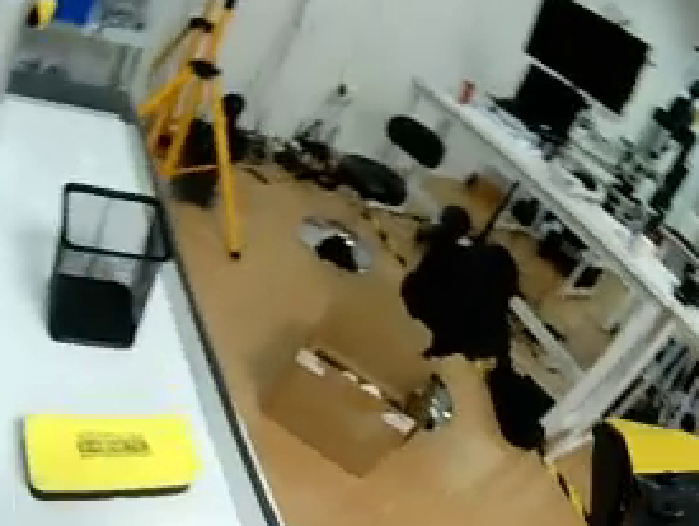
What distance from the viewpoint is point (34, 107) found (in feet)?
1.921

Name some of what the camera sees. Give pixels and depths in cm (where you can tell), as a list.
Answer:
- mesh cup (100, 260)
- eraser (110, 453): 28.9 cm

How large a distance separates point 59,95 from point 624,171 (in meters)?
3.018

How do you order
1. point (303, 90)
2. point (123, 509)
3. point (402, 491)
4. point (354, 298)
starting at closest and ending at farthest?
1. point (123, 509)
2. point (402, 491)
3. point (354, 298)
4. point (303, 90)

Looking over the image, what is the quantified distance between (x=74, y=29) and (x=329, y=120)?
1.704m

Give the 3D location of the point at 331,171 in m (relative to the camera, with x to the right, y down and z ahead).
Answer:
(-0.093, -0.489, 2.847)

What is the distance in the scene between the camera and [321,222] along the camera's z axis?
2445 millimetres

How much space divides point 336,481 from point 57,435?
1.187 metres

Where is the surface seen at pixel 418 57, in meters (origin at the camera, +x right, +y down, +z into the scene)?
(0.432, -1.220, 3.036)

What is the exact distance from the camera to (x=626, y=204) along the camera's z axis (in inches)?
96.58

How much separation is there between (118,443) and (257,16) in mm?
2520

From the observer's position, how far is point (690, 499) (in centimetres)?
6.6

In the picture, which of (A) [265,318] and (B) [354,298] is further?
(B) [354,298]

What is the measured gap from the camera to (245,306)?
1745mm

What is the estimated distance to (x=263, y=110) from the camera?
9.119ft

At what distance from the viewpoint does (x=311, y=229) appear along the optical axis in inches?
91.49

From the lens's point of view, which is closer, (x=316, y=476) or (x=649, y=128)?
(x=316, y=476)

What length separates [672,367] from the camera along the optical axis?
2.445 meters
